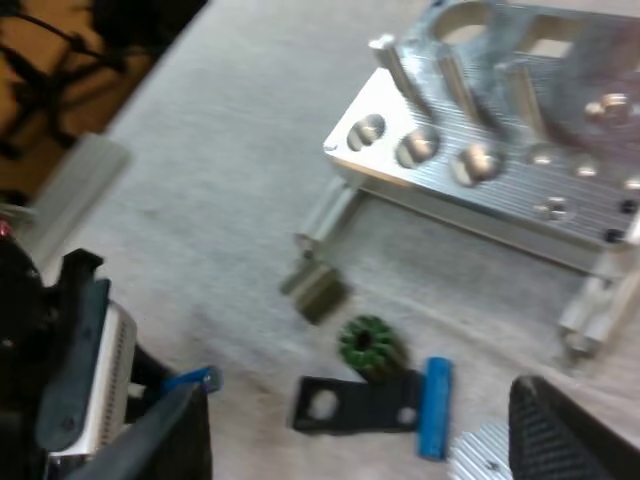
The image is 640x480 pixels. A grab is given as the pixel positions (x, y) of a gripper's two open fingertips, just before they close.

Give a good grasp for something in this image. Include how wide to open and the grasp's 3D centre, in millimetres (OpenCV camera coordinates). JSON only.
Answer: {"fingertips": [[436, 96], [473, 65]], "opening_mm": 35, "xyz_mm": [95, -125, 455]}

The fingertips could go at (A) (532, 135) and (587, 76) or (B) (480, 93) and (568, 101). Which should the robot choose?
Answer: B

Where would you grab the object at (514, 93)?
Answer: [[507, 114], [537, 79]]

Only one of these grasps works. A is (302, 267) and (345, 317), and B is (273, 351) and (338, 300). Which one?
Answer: A

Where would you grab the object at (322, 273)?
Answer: [[318, 257], [321, 340]]

